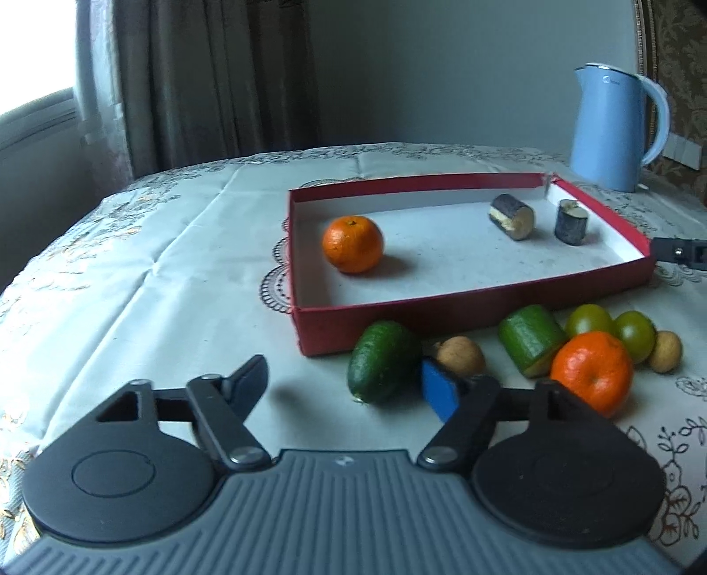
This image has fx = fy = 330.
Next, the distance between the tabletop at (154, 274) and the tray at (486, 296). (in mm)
Somewhere around 262 mm.

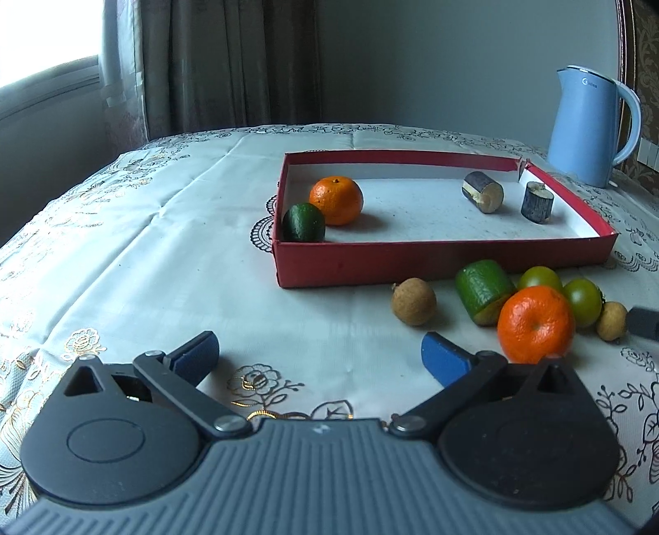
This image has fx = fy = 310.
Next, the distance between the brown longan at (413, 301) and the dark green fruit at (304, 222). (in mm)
Somewhere around 90 mm.

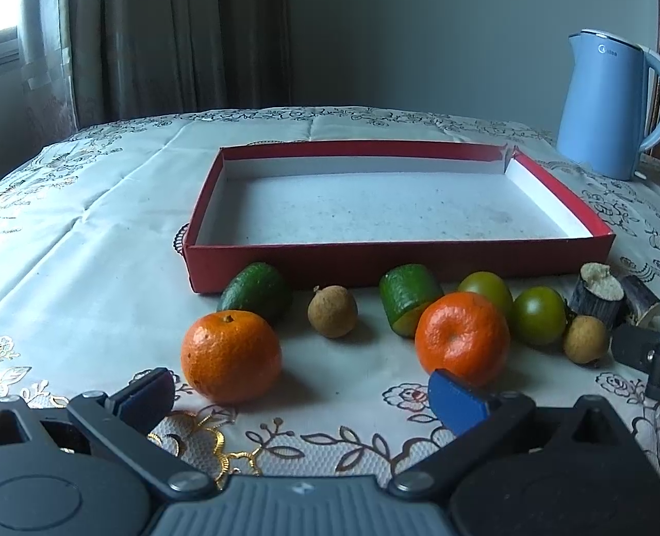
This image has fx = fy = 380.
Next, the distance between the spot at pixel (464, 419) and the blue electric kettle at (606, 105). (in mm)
Somewhere around 581 mm.

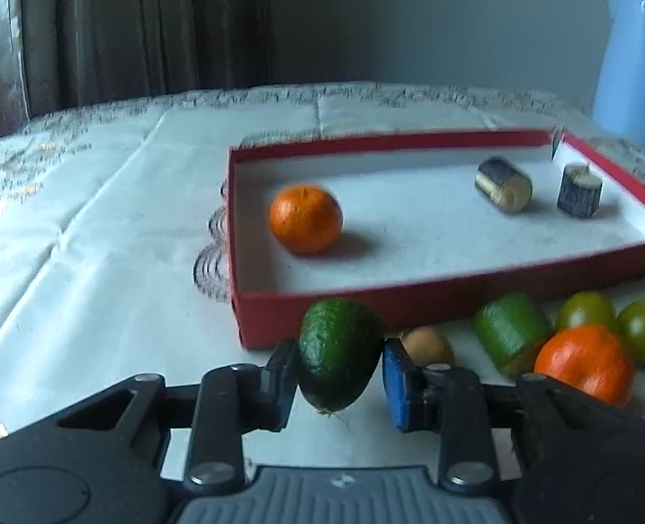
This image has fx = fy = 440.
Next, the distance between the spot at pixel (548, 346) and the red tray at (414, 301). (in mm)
Somewhere around 65 mm.

